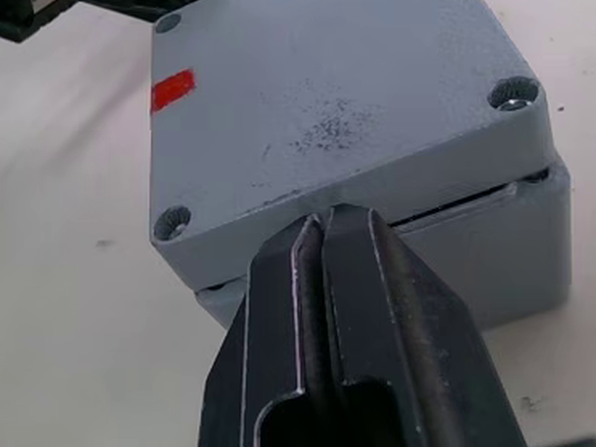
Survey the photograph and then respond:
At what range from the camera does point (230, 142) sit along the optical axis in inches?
4.53

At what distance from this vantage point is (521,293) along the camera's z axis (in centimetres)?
13.1

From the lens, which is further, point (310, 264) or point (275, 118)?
point (275, 118)

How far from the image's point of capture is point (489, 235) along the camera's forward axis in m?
0.113

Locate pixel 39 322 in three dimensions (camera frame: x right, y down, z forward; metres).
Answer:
(-0.075, 0.029, 0.182)

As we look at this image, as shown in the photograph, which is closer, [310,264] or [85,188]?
[310,264]

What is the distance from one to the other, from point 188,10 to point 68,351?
0.318ft

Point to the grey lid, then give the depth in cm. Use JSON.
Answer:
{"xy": [333, 95], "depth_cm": 11.3}

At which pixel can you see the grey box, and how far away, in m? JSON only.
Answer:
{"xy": [527, 246], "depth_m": 0.118}

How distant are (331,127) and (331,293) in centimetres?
4.3

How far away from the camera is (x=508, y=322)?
138 mm

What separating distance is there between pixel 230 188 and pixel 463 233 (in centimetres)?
4.2

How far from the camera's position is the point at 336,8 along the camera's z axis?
5.05 inches

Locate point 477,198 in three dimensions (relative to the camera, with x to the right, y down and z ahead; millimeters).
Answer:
(30, -4, 107)

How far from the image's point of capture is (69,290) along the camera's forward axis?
186 mm

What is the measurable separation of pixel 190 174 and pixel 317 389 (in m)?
0.060

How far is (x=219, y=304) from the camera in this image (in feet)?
0.390

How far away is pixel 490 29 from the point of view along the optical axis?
108mm

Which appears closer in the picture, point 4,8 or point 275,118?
point 275,118
